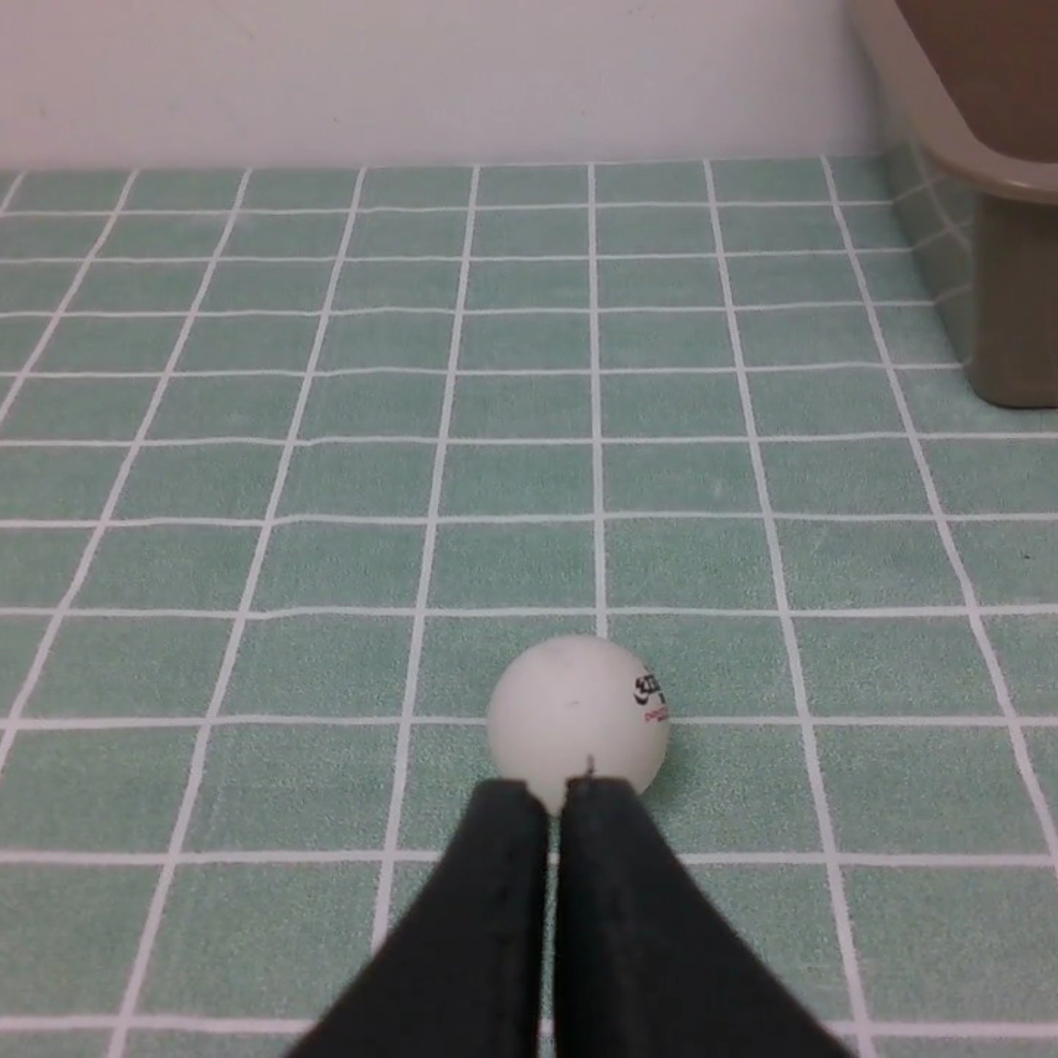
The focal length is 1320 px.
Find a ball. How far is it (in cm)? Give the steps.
Position in the image: (579, 700)
Edges: (489, 744), (665, 695)
Apparent span = √((665 − 489)² + (744 − 695)²) = 183 px
Physical span ≈ 3.8 cm
Depth = focal length × physical span / apparent span = 1320 × 3.8 / 183 = 27.4 cm
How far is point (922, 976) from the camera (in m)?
0.25
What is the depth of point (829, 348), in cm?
42.3
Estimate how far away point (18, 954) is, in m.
0.26
